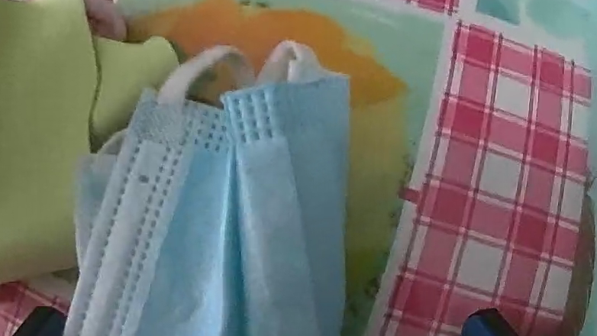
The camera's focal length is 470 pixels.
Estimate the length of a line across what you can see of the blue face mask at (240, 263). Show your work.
Physical size ≈ 5.7 cm
Endpoints: (80, 267), (343, 261)
Apparent size = √((343 - 80)² + (267 - 261)²) = 263 px
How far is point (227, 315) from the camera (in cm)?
8.9
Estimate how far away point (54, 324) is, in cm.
9.8
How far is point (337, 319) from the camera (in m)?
0.10
